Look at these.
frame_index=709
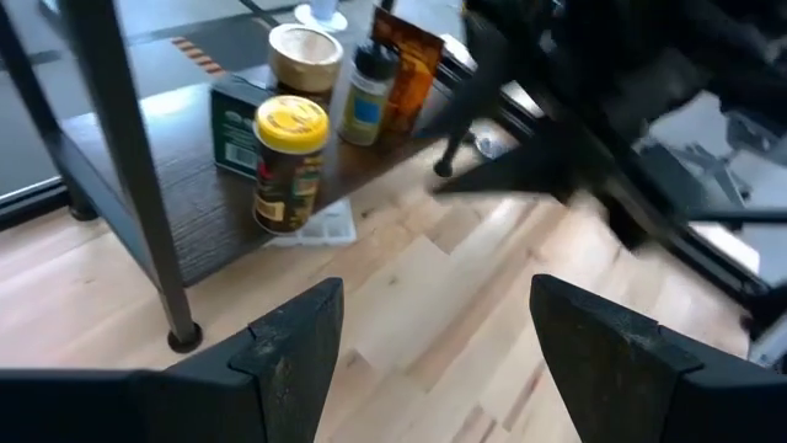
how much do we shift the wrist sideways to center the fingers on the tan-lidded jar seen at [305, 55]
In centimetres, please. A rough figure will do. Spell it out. Left by eight centimetres
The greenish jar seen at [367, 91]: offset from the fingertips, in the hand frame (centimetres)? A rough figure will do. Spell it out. Left by four centimetres, up by five centimetres, forward by thirty centimetres
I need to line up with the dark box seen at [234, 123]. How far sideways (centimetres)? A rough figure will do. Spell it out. Left by fourteen centimetres
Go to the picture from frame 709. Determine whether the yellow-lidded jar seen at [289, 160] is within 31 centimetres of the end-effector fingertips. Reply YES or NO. YES
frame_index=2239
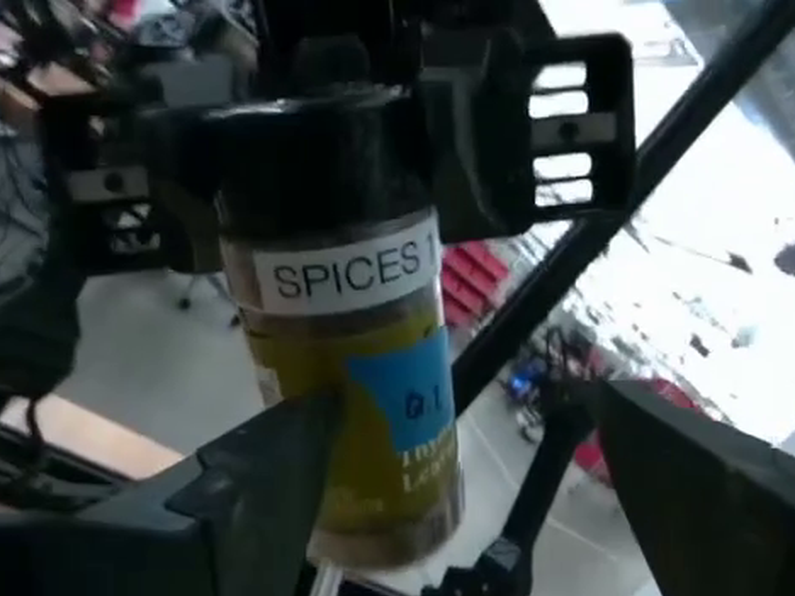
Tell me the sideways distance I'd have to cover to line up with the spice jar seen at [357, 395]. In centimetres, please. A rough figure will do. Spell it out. Left by two centimetres
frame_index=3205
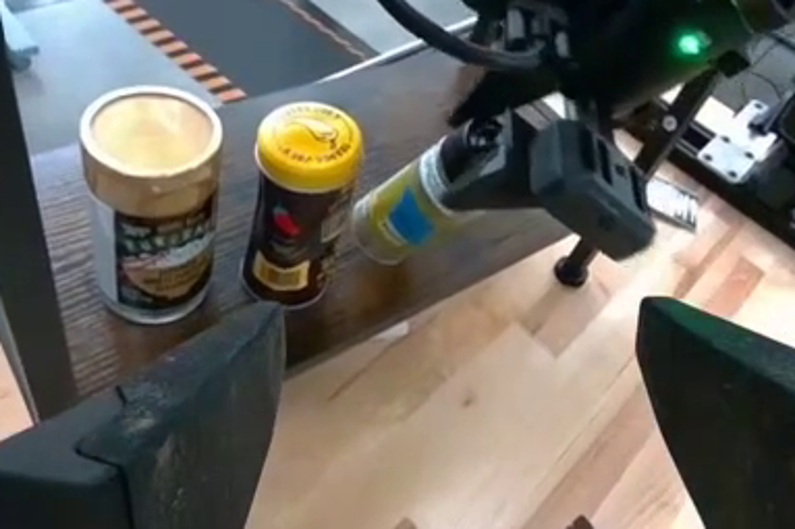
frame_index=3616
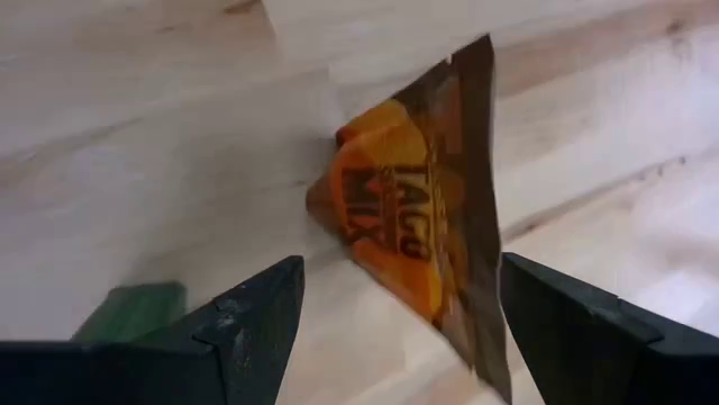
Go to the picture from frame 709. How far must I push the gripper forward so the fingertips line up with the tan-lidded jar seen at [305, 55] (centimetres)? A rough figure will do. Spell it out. Twenty-five centimetres
